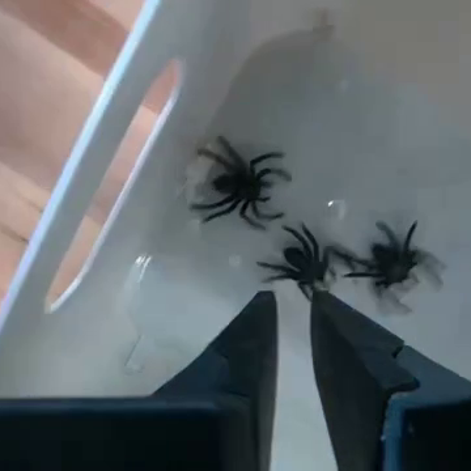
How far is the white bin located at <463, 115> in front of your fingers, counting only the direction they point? approx. 0.050 meters
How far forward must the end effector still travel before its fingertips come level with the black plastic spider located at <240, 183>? approx. 0.045 meters
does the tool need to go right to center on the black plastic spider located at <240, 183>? nope
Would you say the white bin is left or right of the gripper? right
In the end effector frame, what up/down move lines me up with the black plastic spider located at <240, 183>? up: 0.021 meters
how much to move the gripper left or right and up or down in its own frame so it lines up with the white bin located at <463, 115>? right: 0.059 meters / up: 0.044 meters
